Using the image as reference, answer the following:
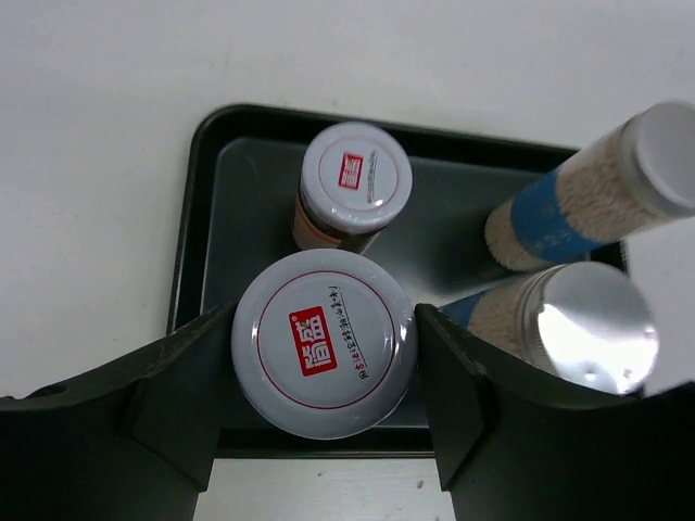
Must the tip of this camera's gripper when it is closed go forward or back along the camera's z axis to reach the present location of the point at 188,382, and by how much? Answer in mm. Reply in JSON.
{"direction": "back", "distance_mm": 49}

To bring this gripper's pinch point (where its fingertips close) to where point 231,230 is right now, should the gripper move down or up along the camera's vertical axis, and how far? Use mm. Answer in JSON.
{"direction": "up", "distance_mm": 43}

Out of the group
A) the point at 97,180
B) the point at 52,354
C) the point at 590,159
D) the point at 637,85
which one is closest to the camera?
the point at 590,159

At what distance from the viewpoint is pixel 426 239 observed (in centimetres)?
33.3

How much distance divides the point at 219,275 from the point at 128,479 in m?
0.232

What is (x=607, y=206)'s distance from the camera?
8.88 inches

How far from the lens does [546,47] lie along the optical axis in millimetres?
402

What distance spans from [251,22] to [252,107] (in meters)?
0.099

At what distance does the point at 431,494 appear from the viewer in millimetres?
293

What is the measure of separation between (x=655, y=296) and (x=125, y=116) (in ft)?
1.495

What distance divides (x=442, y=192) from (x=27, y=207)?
30.3 cm

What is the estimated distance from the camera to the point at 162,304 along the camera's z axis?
28.7 centimetres

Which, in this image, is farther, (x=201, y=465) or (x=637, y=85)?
(x=637, y=85)

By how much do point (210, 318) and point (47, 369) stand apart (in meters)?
0.208

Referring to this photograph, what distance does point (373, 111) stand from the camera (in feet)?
1.150

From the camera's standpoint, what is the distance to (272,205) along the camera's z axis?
31.6cm

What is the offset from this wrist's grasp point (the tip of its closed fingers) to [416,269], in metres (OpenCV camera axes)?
(0.064, -0.014, 0.176)

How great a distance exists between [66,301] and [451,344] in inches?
10.63

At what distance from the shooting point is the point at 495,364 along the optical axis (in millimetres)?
90

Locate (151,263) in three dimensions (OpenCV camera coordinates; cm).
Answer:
(-13.0, -0.2, 29.2)

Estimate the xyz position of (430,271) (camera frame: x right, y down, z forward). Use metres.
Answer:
(0.070, 0.004, 0.327)

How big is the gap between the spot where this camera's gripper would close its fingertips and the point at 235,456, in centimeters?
16.2

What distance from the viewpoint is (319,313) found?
142 mm

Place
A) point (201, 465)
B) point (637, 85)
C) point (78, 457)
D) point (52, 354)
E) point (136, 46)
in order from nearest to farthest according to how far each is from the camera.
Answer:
point (78, 457) → point (201, 465) → point (52, 354) → point (136, 46) → point (637, 85)

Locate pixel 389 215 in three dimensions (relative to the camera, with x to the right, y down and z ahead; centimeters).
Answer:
(2.7, -2.7, 22.8)

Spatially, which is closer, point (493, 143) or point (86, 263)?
point (86, 263)

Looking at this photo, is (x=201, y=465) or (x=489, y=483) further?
(x=201, y=465)
